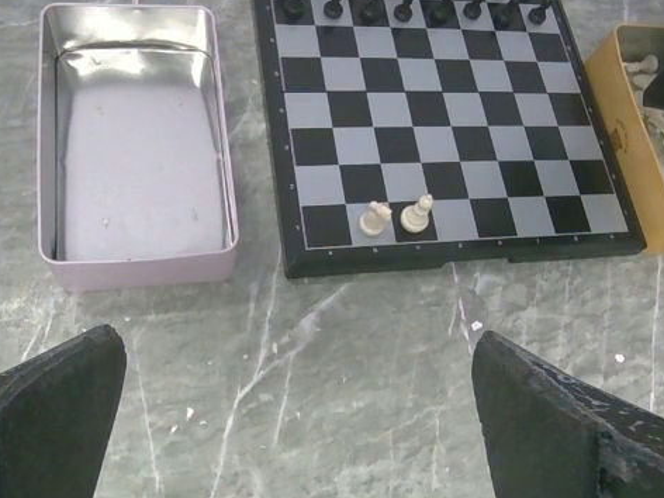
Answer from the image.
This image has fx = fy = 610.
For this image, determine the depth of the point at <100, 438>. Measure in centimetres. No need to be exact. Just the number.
13
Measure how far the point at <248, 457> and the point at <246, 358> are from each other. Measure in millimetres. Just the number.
62
